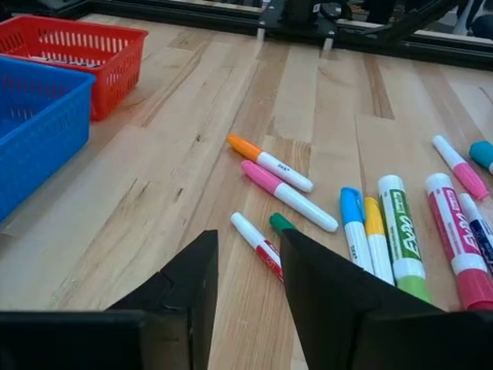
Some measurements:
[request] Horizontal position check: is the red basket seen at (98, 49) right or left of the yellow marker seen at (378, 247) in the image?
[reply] Left
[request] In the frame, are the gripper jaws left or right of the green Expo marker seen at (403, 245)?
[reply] Left
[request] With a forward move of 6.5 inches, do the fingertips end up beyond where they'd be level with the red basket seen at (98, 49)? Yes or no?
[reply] No
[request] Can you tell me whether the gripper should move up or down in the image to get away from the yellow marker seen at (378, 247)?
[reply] Up
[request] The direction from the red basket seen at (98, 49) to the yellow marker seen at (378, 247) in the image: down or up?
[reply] Down
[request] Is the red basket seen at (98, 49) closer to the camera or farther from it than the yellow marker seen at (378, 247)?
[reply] Farther
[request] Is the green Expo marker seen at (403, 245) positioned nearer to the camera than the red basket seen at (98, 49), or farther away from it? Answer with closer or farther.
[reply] Closer
